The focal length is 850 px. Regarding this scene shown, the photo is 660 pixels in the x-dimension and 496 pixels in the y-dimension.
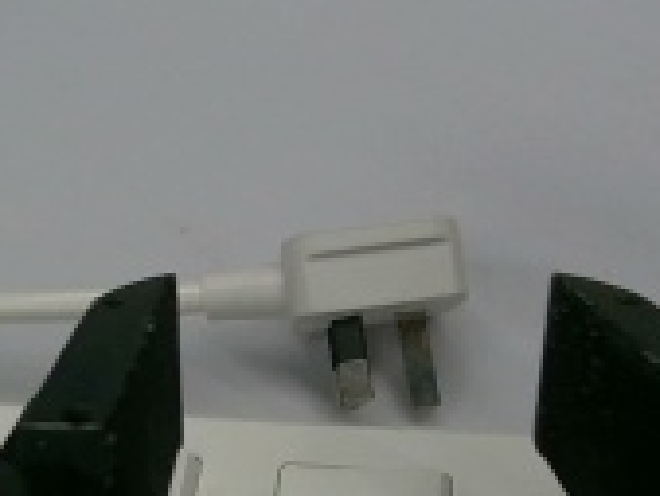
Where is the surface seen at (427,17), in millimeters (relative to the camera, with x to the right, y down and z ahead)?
(30, -71, 268)

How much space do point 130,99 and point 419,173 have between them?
0.09 metres

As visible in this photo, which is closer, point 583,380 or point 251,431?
point 583,380

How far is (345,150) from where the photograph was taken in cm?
23.4

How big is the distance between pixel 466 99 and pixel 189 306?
11.0 centimetres

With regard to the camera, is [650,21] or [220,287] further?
[650,21]

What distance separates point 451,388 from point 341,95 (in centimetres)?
10.1

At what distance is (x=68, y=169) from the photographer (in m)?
0.24

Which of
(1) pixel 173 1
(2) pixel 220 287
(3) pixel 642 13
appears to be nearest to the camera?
(2) pixel 220 287

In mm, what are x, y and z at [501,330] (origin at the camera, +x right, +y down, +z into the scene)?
(38, 19, 192)

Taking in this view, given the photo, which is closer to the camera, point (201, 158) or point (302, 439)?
point (302, 439)

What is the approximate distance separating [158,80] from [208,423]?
0.456 ft

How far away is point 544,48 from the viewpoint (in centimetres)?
25.4

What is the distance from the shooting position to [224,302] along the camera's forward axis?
0.17 metres

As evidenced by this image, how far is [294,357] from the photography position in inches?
7.56

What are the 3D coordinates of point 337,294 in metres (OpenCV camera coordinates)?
(0.001, 0.009, 0.164)

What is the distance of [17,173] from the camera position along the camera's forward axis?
24.0 centimetres

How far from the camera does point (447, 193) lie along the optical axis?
0.22 meters

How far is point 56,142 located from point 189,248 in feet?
0.20

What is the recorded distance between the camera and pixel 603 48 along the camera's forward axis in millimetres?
251

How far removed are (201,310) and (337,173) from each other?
69mm

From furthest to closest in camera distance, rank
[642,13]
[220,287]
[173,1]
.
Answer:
[173,1]
[642,13]
[220,287]

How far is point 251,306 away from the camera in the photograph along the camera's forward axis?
0.568 feet
